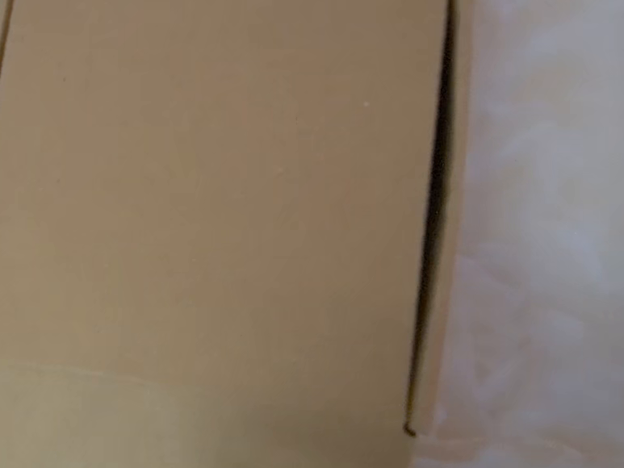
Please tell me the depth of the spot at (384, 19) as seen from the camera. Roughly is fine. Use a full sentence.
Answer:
The distance from the camera to the spot at (384, 19) comes out to 0.17 m.
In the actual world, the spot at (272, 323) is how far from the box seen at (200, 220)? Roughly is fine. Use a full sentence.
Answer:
The direct distance between the spot at (272, 323) and the box seen at (200, 220) works out to 0.04 m.
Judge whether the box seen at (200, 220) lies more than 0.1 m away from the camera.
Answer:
yes
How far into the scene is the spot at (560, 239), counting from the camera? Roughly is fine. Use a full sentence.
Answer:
The spot at (560, 239) lies at roughly 0.20 m from the camera.
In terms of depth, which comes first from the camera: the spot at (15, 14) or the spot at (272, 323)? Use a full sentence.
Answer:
When the spot at (15, 14) and the spot at (272, 323) are compared by distance to the camera, the closer is the spot at (272, 323).
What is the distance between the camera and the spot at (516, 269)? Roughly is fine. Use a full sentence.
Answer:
The camera sees the spot at (516, 269) at a depth of 0.20 m.
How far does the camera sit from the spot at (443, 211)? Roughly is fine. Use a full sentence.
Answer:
Measured from the camera, the spot at (443, 211) is 0.15 m away.
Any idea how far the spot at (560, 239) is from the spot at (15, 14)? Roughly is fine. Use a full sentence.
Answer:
Measured in 3D, the distance from the spot at (560, 239) to the spot at (15, 14) is 0.19 m.
